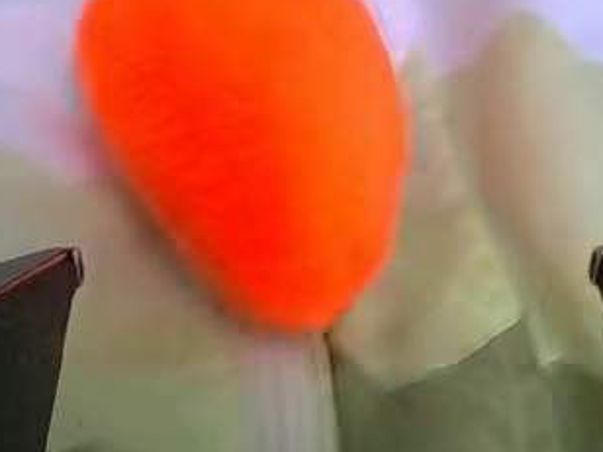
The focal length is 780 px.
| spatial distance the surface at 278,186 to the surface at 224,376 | 1.3 inches |
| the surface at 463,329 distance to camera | 5.0 inches |
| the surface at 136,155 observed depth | 4.9 inches |
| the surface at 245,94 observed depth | 4.6 inches |
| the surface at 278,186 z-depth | 4.5 inches |
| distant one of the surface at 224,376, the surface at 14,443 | The surface at 224,376 |
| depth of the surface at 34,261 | 3.7 inches |
